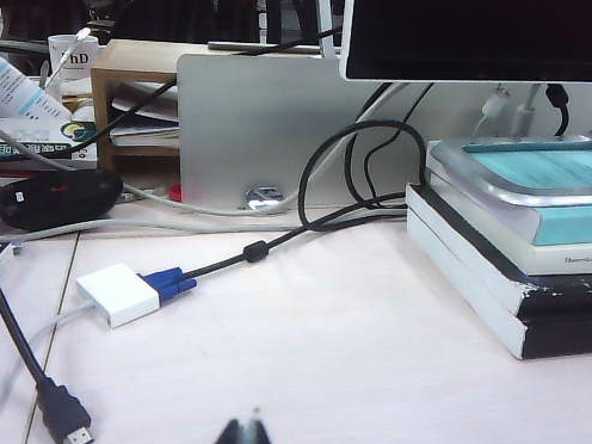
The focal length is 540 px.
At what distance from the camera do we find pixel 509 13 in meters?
0.378

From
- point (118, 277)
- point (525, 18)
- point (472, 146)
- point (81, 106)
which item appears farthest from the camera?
point (81, 106)

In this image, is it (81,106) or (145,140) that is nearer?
(145,140)

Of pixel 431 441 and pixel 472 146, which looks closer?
pixel 431 441

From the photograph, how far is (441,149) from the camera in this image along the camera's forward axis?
48.4 cm

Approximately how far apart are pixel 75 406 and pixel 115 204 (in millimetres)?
293

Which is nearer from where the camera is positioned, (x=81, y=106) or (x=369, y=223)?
(x=369, y=223)

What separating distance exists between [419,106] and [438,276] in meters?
0.174

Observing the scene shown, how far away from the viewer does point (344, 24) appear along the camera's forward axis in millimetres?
365

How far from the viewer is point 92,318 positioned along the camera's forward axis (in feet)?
1.295

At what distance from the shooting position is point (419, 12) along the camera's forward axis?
0.365m

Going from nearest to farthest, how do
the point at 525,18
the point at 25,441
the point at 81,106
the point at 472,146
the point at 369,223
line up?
the point at 25,441 < the point at 525,18 < the point at 472,146 < the point at 369,223 < the point at 81,106

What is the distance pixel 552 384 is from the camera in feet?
1.190

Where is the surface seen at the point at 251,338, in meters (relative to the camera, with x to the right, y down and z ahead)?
(-0.032, 0.083, 0.386)

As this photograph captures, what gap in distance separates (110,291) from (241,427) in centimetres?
15.4

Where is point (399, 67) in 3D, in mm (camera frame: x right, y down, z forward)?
(72, -108, 379)

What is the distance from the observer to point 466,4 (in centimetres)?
36.9

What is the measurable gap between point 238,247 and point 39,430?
23.7 centimetres

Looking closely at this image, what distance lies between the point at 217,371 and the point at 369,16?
25.5 cm

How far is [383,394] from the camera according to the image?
34.4 centimetres

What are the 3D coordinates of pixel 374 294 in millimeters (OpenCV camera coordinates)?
(65, 60, 448)

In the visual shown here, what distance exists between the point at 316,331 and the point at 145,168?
1.105 feet

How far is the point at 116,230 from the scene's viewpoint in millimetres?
517
